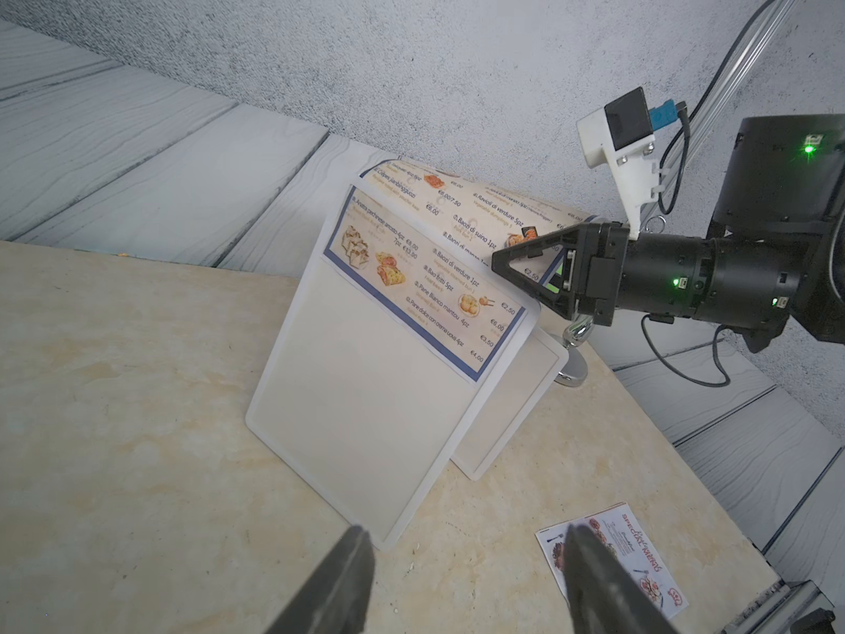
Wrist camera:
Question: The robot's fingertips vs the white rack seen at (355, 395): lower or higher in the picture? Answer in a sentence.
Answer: In the picture, the robot's fingertips appear lower than the white rack seen at (355, 395).

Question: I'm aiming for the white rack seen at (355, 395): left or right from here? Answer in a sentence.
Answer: With the gripper as reference, the white rack seen at (355, 395) sits to the left.

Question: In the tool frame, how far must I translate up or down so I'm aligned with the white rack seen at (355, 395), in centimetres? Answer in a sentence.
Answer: The up/down move of the end effector in its own frame that lines it up with the white rack seen at (355, 395) is 12.7 centimetres down.

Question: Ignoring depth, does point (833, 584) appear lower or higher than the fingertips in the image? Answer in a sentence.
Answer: Point (833, 584) is lower in the image.

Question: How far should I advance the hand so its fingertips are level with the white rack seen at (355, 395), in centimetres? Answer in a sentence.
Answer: The gripper's remaining advance to be level with the white rack seen at (355, 395) is 23.4 centimetres.

